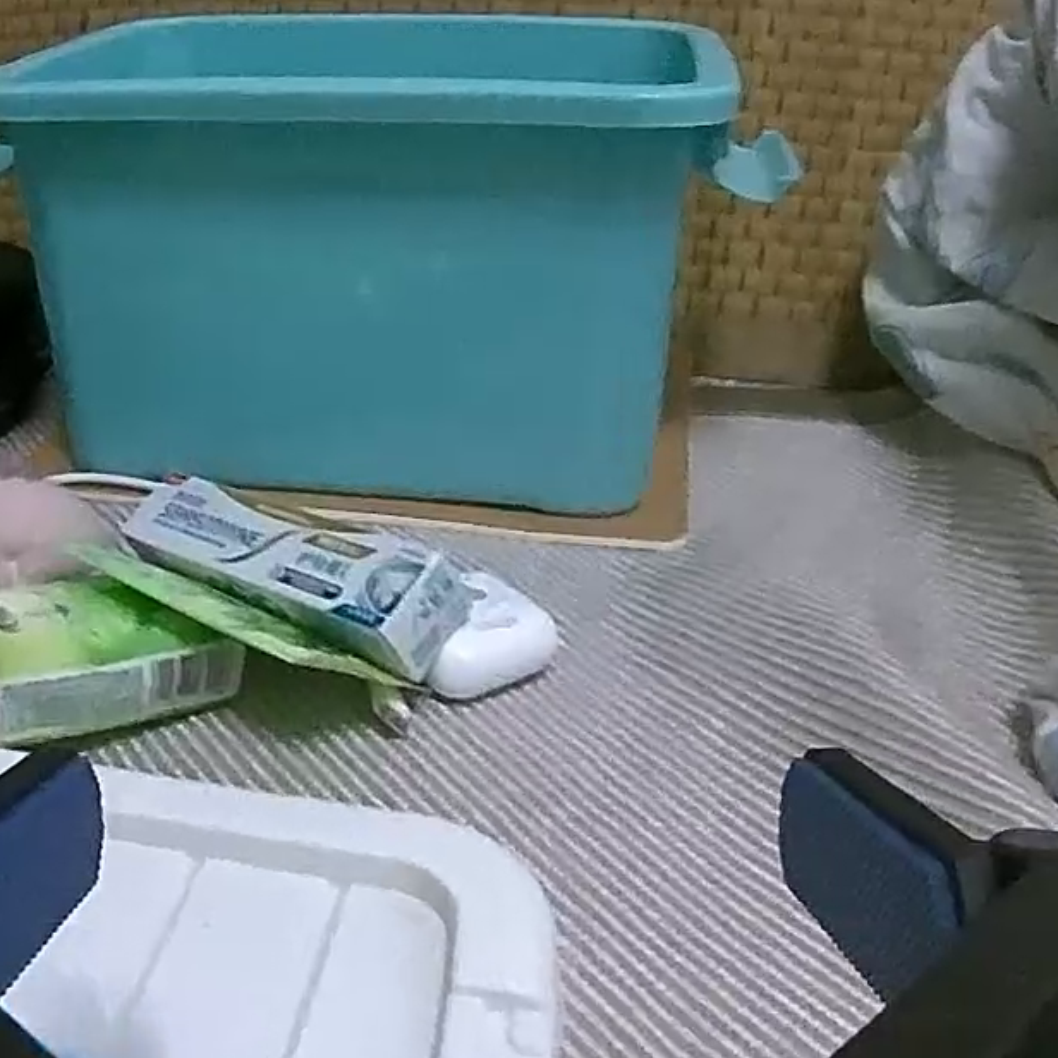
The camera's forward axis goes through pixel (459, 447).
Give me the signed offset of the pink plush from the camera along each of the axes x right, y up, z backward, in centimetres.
(-12.8, -1.3, -36.8)
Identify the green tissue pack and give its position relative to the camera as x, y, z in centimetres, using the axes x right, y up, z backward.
(-8.9, -4.8, -31.2)
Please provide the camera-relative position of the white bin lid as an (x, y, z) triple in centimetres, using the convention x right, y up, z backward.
(-3.6, -9.5, -25.4)
